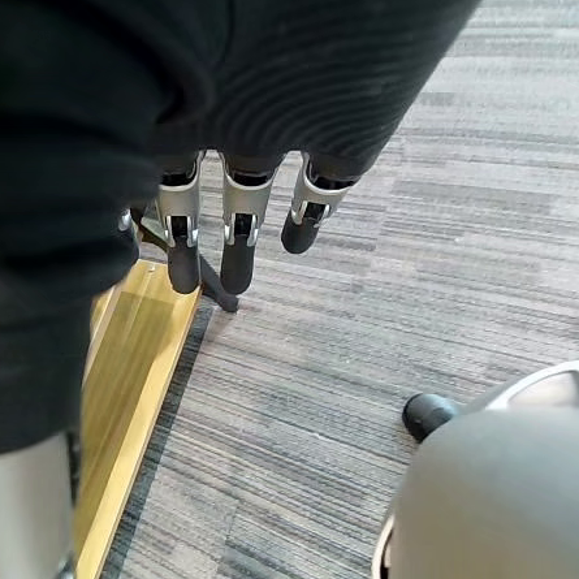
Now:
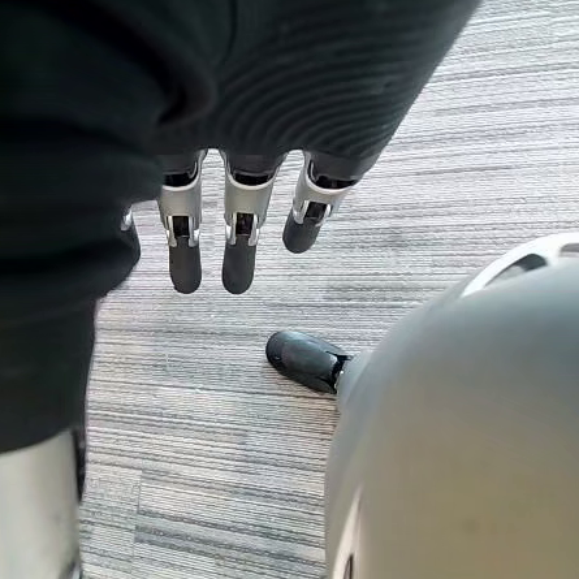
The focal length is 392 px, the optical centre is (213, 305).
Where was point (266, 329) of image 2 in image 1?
[407, 391]
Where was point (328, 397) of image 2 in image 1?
hidden
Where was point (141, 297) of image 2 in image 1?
[271, 324]
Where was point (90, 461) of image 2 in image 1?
[186, 474]
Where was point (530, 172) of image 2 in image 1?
out of view
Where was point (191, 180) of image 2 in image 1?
on the gripper
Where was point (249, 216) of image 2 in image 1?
on the gripper
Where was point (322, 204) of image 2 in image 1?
on the gripper
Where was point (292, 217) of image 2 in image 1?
on the gripper
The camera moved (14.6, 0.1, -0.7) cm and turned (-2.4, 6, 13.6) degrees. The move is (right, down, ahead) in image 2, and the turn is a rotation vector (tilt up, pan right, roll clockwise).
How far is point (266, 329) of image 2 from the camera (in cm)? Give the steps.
In image 1: (407, 391)
Lens distortion: small
Corrected for the turn = (407, 391) rotated by (2.4, -6, -13.6) degrees = (369, 330)
Parallax in x = 369 - 266 = 103 px
Pixels from centre = 369 - 213 = 156 px
Depth = (focal length · move right - pixels from centre · move ahead) / parallax = (392 · 14.6 - 156 · (-0.7)) / 103 = (5723.2 - (-109.2)) / 103 = 5832.4 / 103 = 56.6 cm
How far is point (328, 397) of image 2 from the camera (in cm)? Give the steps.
In image 1: hidden, so can't triangulate
Depth ≈ 52.1 cm
